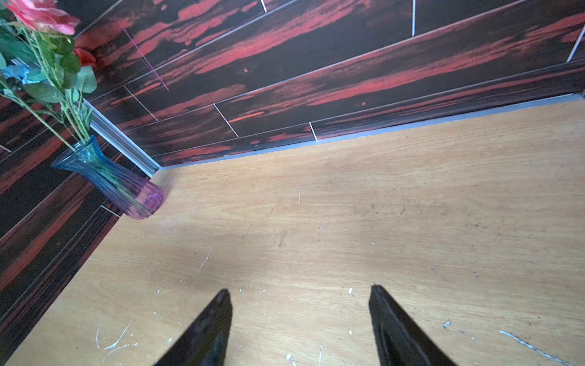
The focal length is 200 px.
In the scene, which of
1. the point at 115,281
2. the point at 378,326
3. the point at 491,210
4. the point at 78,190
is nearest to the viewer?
the point at 378,326

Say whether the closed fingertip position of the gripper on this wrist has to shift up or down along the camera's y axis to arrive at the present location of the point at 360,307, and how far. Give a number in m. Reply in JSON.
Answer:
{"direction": "down", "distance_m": 0.105}

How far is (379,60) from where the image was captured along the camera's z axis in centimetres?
37.8

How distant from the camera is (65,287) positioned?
1.772ft

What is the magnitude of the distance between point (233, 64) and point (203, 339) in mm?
477

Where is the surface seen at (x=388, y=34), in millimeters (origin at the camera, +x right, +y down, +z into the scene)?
(157, -231, 346)

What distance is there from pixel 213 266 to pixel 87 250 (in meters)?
0.559

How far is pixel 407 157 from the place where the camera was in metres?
0.389

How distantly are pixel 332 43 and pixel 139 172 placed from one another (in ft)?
2.633

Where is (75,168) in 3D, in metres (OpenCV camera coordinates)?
(-0.526, -0.028, 0.486)

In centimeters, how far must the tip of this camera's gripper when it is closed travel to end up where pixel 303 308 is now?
23.3

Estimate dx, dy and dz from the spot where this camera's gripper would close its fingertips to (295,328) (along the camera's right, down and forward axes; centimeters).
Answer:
(-0.1, 14.0, 18.8)

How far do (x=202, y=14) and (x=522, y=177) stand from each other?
0.582 metres

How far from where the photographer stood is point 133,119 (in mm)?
642

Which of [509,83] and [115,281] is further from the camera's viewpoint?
[115,281]

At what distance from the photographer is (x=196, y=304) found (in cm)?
36.4

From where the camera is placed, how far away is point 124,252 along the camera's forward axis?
1.762 ft

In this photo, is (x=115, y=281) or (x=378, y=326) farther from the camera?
(x=115, y=281)

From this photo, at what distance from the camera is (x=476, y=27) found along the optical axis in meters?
0.316

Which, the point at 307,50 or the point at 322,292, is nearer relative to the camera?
the point at 322,292

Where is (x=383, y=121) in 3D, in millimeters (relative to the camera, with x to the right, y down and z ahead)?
(201, -127, 468)

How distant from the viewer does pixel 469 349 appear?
21.3 centimetres

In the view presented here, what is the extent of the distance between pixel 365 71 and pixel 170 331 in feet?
1.845

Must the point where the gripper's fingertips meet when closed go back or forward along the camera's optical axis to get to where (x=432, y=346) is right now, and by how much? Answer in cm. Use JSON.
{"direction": "back", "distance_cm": 3.4}

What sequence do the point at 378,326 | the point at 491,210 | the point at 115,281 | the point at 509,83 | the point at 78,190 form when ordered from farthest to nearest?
1. the point at 78,190
2. the point at 115,281
3. the point at 509,83
4. the point at 491,210
5. the point at 378,326

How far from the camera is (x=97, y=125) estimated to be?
2.196 ft

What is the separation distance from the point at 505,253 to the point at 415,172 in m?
0.156
